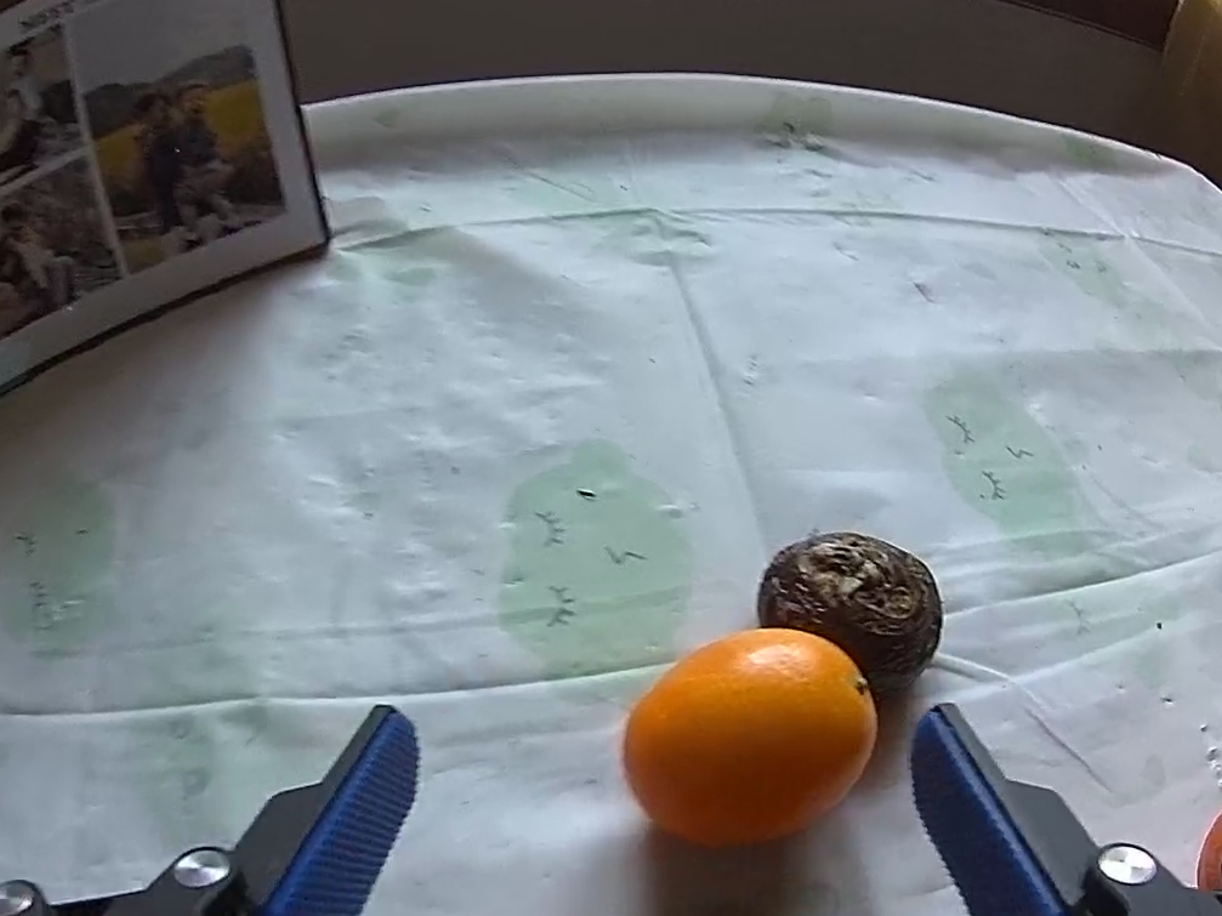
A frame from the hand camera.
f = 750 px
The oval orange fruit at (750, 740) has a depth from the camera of 11.3 centimetres.
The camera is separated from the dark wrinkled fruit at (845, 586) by 14.4 centimetres.
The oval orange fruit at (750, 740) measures 4.3 centimetres across.
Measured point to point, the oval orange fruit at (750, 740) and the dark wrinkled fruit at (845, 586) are 4.4 centimetres apart.
